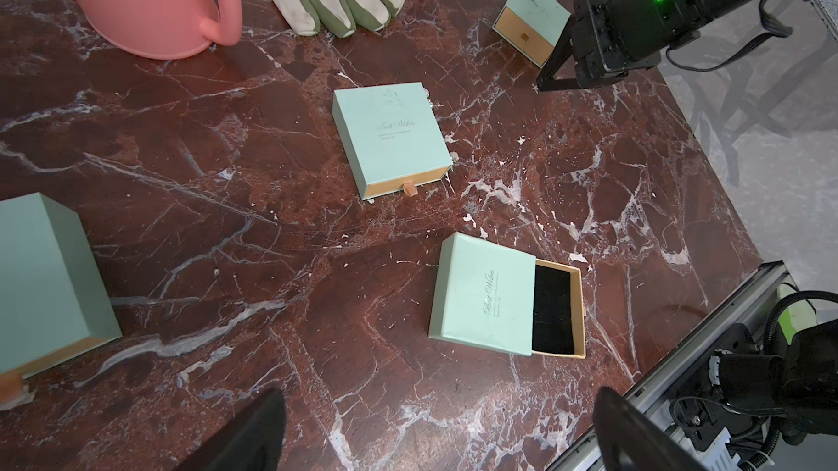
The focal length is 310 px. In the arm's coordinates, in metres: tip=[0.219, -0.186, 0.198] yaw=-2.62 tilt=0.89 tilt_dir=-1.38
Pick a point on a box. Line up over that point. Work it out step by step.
Box: at (506, 304)
Spot straight below the gripper: (354, 372)
Offset right in the image ≈ 0.130 m
Offset up in the image ≈ 0.055 m
Image right, in the arm's axes = (cos(yaw), sin(yaw)) = (cos(-2.62), sin(-2.62)) = (-0.867, -0.498)
Image up, in the arm's axes = (-sin(yaw), cos(yaw)) = (0.498, -0.867)
Move = offset right × image right + offset up × image up = 0.130 × (-0.867, -0.498) + 0.055 × (0.498, -0.867) = (-0.085, -0.112) m
Goal = tip + move = (0.219, -0.186) + (-0.085, -0.112) = (0.134, -0.298) m
Length of the move = √((-0.085)² + (-0.112)²) = 0.141 m
Lined up to begin with (within 0.02 m)? 0.141 ≥ 0.02, so no
